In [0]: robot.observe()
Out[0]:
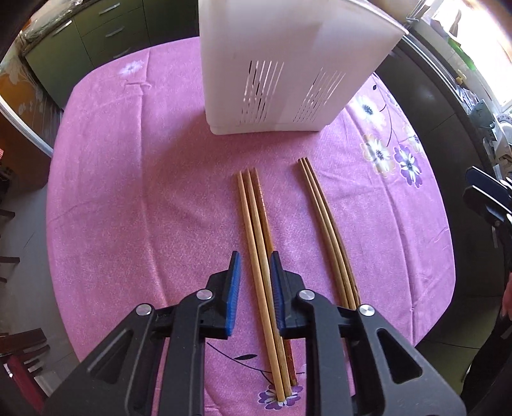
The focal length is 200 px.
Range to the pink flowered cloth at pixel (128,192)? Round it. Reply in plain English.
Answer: The pink flowered cloth at pixel (128,192) lies at roughly 16 centimetres from the camera.
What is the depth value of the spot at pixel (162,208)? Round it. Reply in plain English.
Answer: The z-distance from the camera to the spot at pixel (162,208) is 16 centimetres.
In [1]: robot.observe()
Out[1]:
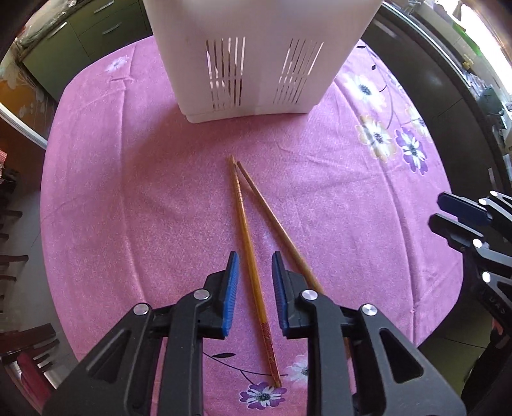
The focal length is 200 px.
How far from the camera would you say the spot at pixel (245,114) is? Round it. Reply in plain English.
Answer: The spot at pixel (245,114) lies at roughly 17 centimetres from the camera.
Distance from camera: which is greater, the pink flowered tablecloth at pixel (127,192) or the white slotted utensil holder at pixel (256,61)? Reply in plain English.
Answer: Of the two, the pink flowered tablecloth at pixel (127,192) and the white slotted utensil holder at pixel (256,61), the farther is the pink flowered tablecloth.
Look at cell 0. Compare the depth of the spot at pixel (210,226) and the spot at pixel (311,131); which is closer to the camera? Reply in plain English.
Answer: Depth-wise, of the spot at pixel (210,226) and the spot at pixel (311,131), the nearer is the spot at pixel (210,226).
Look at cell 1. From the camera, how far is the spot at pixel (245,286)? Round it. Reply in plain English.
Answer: The distance from the camera to the spot at pixel (245,286) comes out to 15 centimetres.
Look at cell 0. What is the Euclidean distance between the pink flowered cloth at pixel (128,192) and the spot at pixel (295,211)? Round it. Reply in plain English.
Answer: Measured point to point, the pink flowered cloth at pixel (128,192) and the spot at pixel (295,211) are 16 centimetres apart.
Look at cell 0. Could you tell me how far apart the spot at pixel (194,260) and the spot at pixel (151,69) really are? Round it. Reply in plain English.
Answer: The spot at pixel (194,260) and the spot at pixel (151,69) sit about 27 centimetres from each other.
